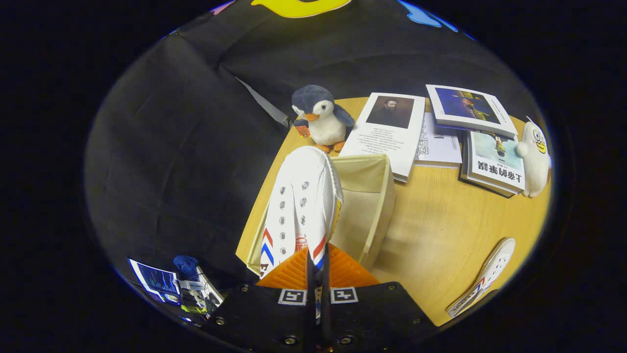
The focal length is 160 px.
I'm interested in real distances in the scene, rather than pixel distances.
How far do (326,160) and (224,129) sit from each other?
0.844 metres

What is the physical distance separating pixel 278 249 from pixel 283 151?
53.6 centimetres

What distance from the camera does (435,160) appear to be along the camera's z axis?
11.35 inches

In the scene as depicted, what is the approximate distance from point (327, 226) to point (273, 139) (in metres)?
0.974

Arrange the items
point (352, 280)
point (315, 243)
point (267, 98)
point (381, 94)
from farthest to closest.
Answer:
point (267, 98)
point (381, 94)
point (315, 243)
point (352, 280)

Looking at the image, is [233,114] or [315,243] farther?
[233,114]

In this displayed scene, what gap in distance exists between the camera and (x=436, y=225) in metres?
0.262

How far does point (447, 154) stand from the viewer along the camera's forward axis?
0.274 meters

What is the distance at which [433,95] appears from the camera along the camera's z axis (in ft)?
0.876

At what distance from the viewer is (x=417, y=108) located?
0.317m

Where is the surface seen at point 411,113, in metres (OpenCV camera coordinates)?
(0.240, -0.204, 0.322)

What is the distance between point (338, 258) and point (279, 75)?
86.0 centimetres

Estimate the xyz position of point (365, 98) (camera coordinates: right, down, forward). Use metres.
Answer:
(0.188, -0.379, 0.531)

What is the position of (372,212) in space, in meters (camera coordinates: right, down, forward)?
(0.124, 0.076, 0.347)

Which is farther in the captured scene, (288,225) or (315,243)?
(288,225)

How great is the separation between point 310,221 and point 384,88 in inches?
25.28

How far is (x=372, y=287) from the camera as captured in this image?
65mm

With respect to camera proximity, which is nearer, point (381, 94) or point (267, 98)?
point (381, 94)

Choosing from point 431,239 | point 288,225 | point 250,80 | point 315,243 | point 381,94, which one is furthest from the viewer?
point 250,80

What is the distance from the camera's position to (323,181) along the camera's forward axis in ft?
0.450

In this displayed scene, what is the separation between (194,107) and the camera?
1.810 ft

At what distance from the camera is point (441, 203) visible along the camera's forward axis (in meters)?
0.274

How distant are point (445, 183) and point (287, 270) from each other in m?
0.373
